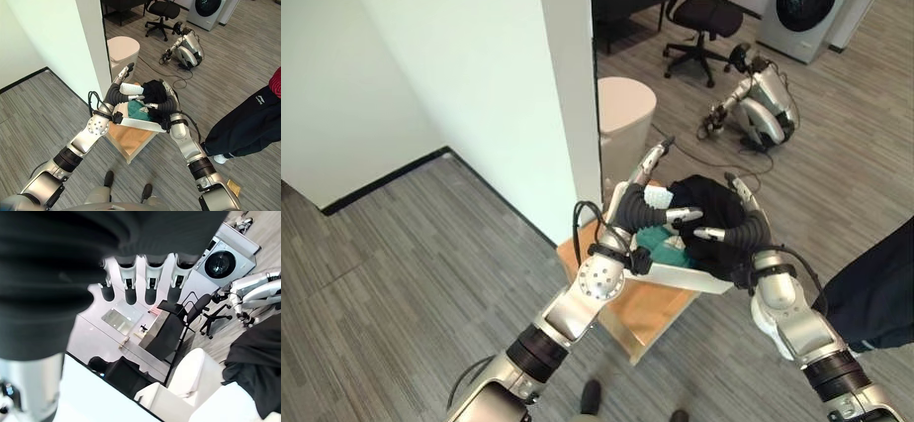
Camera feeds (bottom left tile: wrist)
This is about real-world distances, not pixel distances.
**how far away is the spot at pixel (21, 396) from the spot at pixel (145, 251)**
Around 11.5 centimeters, point to point.

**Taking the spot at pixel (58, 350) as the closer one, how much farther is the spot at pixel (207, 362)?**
About 90.9 centimeters.

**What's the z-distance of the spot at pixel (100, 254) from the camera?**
About 6.2 centimeters.

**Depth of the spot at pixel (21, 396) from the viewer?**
Somewhere near 9.2 centimeters.

